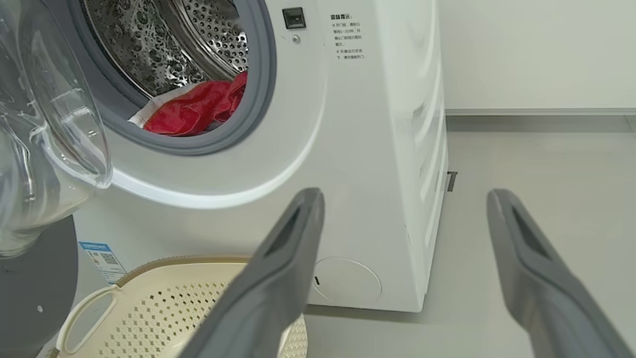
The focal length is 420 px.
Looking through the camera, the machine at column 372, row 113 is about 458 mm away.
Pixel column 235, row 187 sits 597 mm from the camera.
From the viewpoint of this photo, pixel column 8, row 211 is 362 mm away.
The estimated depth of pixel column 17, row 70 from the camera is 370 mm.
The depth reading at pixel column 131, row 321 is 643 mm.
